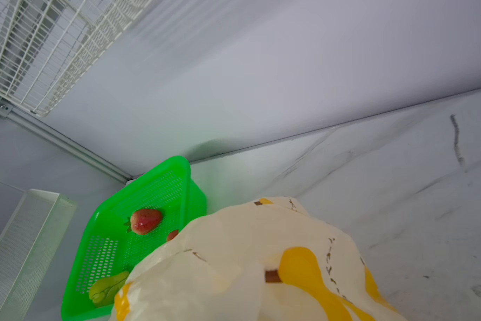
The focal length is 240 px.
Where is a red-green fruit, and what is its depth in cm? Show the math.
Location: (145, 219)
Edge pixels: (129, 221), (160, 221)
Apparent size = 160 - 129 = 31 px
True size ≈ 7.1 cm
Distance from the camera = focal length × true size / apparent size = 240 × 7.1 / 31 = 55.0 cm
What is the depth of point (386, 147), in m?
0.331
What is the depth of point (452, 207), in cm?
26.0
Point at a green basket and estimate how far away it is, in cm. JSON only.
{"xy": [112, 250], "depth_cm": 62.1}
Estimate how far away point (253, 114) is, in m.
0.442
